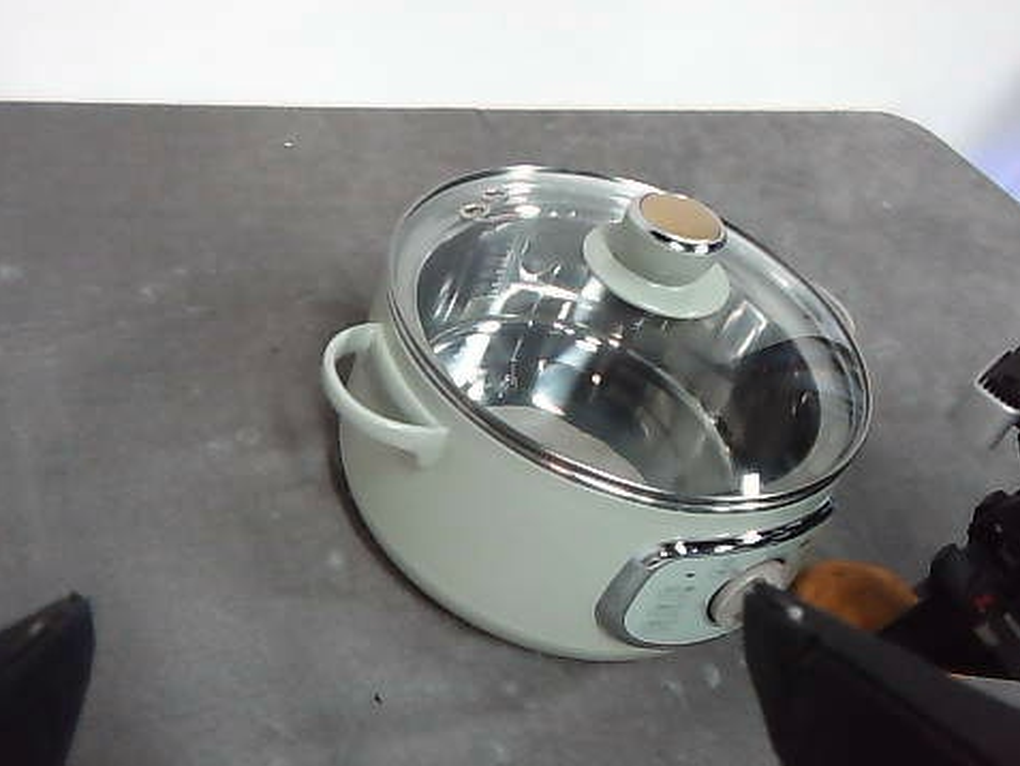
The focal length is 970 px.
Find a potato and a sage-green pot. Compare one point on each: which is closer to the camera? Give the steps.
Potato: at (856, 591), depth ≈ 50.0 cm
Sage-green pot: at (512, 521), depth ≈ 40.2 cm
Compare the depths: 40.2 < 50.0
Closer: sage-green pot
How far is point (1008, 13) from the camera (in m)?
1.030
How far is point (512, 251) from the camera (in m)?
0.518
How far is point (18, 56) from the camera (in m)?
0.689
